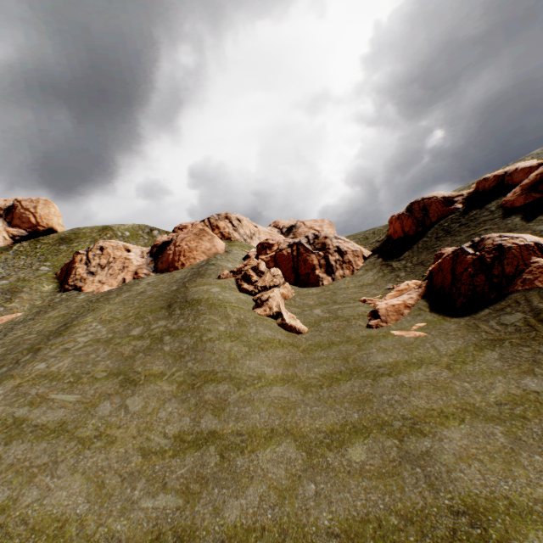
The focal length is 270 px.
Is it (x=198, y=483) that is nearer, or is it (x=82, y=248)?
(x=198, y=483)

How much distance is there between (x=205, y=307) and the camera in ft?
63.7

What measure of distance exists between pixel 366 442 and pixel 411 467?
1472 mm

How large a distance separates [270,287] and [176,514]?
53.9 ft

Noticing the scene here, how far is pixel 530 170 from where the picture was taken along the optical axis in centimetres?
2022

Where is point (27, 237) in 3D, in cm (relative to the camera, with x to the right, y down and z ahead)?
(-5076, -697, 5650)

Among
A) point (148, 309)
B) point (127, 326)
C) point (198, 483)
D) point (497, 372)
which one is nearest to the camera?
point (198, 483)

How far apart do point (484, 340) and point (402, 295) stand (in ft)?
21.4

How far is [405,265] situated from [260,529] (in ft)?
70.0

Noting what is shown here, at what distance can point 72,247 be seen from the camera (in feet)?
163

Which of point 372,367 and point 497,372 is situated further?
point 372,367

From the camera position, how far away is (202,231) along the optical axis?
3472 cm

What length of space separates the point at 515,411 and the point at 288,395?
25.5ft

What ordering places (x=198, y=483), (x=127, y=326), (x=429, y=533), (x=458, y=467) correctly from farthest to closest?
(x=127, y=326), (x=198, y=483), (x=458, y=467), (x=429, y=533)

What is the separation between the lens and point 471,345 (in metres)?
12.0

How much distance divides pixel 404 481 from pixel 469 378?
520 cm

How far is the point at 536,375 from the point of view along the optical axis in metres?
9.54

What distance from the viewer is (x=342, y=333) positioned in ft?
53.7

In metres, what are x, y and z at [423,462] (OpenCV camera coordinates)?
(4.32, 5.43, 7.71)

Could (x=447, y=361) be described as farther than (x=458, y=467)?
Yes

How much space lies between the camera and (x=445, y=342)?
12828 millimetres

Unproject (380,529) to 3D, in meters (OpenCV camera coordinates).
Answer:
(2.64, 6.24, 6.56)

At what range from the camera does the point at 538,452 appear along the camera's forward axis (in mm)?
7238
